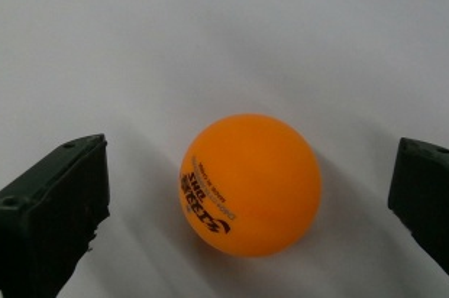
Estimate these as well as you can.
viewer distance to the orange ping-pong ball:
7.5 cm
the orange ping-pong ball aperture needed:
3.7 cm
